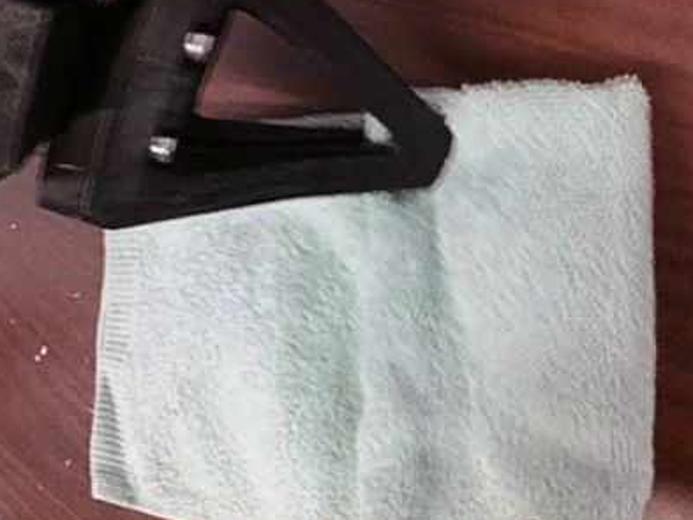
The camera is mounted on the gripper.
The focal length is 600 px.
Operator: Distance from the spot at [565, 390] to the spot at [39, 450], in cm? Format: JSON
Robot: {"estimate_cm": 24.8}
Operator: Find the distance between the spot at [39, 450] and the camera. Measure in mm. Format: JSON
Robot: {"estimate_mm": 256}
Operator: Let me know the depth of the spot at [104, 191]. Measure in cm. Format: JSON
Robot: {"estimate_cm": 10.9}
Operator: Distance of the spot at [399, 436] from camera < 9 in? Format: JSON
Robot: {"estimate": true}
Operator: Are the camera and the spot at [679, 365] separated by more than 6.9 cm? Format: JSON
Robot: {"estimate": true}
